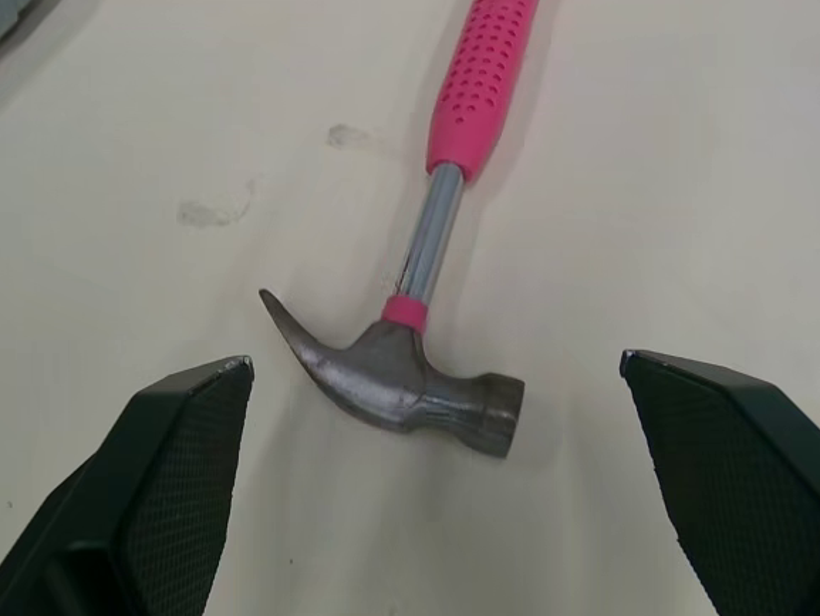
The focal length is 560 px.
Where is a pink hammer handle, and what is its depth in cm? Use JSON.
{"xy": [473, 100], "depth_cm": 16.6}
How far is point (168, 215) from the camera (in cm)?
18.5
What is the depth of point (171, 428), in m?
0.068
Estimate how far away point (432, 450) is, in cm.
14.7
